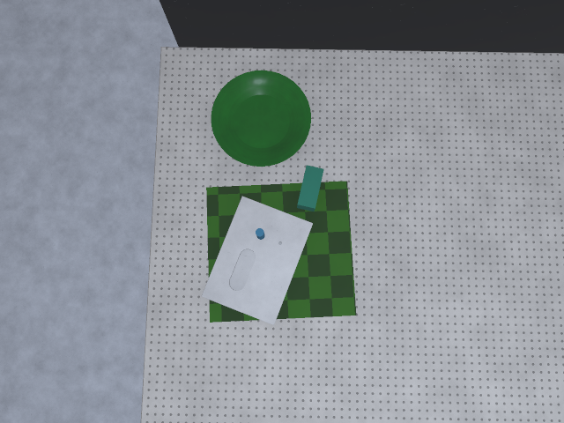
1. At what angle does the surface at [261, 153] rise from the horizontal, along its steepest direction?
27°
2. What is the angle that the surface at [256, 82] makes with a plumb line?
60°
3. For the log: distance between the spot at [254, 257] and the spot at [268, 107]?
284 mm
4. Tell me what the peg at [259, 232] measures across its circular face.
15 mm
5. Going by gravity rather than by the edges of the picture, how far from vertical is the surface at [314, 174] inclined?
90°
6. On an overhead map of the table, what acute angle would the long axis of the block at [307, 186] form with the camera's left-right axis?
77°
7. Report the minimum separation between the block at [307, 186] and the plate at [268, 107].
32 mm
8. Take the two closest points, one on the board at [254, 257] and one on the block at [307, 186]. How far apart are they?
17 mm
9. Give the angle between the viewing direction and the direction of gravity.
9°
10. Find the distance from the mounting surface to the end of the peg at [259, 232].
52 mm
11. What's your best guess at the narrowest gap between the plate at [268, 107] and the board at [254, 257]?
57 mm
